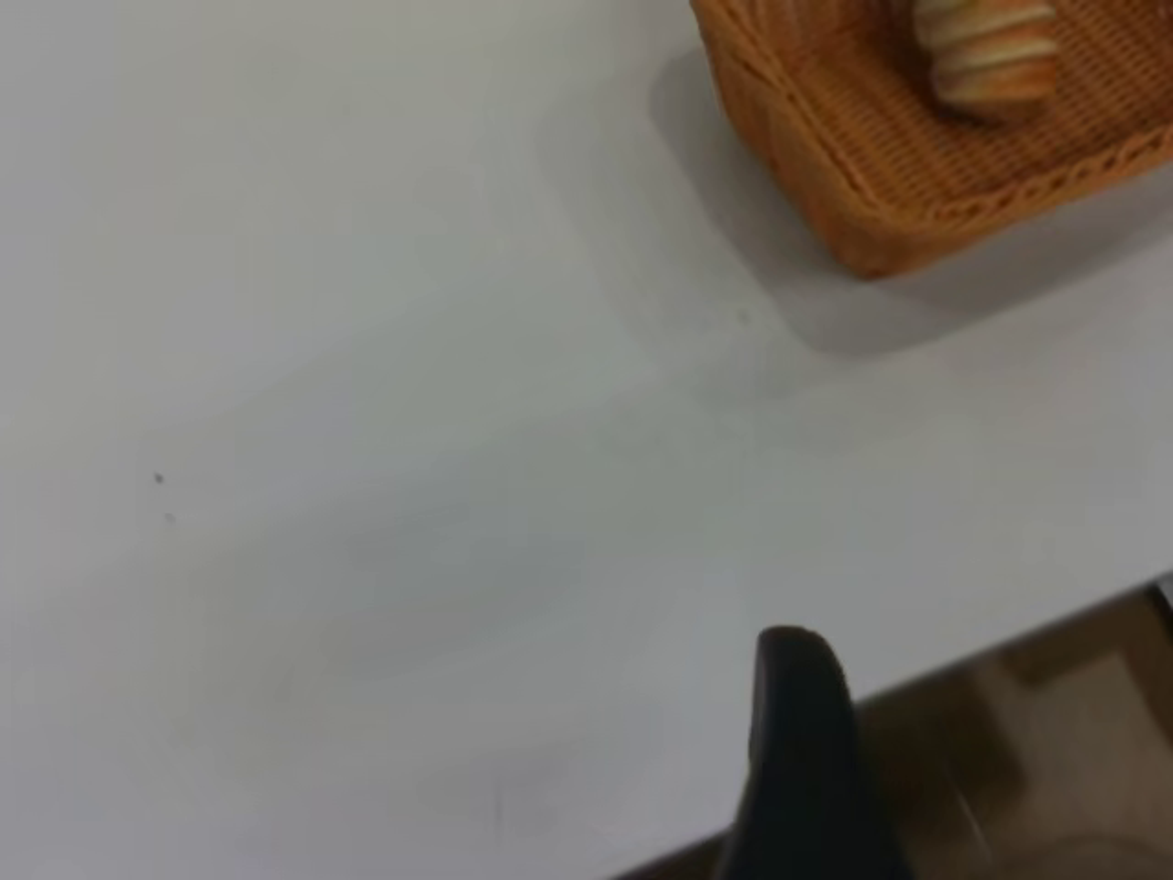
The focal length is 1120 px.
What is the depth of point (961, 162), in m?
0.546
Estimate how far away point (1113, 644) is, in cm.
132.3
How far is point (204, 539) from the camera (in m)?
0.476
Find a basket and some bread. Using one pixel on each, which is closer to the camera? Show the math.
Basket: pixel (862, 182), depth: about 44.3 cm
Bread: pixel (992, 52), depth: about 51.3 cm
Comparison: 44.3 < 51.3
Closer: basket
